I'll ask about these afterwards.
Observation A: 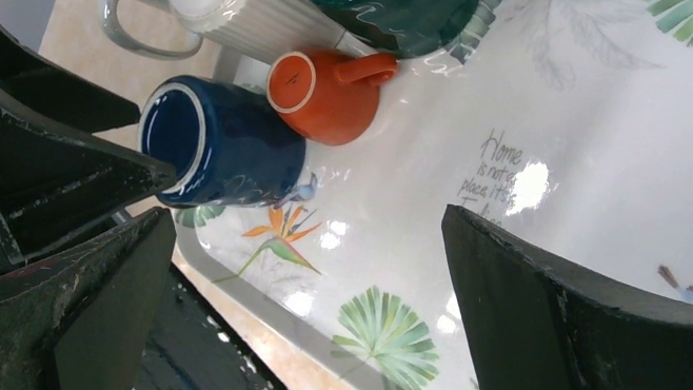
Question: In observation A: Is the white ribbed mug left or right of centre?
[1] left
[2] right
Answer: 1

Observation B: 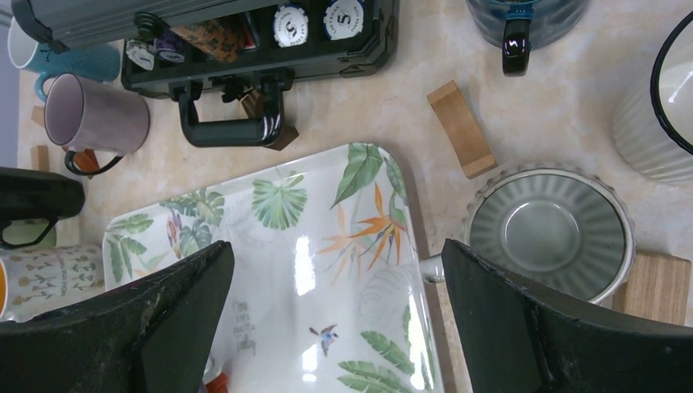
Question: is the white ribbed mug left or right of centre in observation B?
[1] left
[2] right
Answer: 2

